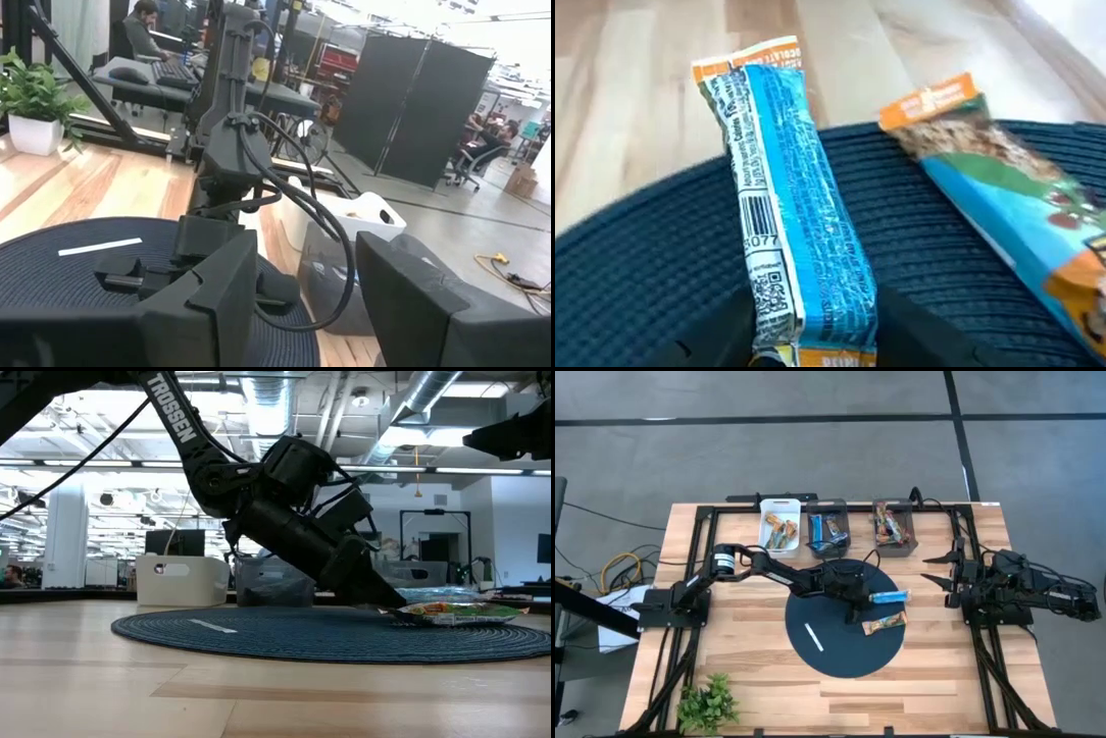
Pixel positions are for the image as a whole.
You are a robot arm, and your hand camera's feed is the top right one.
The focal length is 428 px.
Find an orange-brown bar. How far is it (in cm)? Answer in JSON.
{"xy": [1066, 257], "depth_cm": 11.0}
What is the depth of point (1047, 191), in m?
0.121
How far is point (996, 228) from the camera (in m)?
0.124
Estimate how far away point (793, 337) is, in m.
0.094
